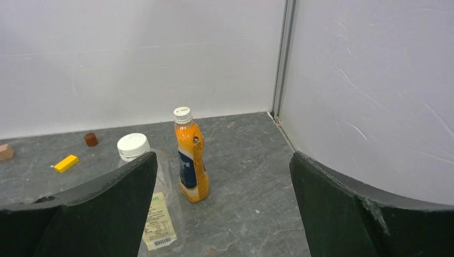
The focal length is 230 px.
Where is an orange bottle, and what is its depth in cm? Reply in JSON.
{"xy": [194, 184], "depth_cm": 46.1}
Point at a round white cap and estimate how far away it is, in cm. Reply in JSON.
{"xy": [133, 145], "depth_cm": 29.9}
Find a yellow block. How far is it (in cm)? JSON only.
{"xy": [70, 160], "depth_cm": 59.2}
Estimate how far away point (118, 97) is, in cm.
70.8
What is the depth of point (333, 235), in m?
0.09
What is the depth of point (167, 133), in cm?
70.0
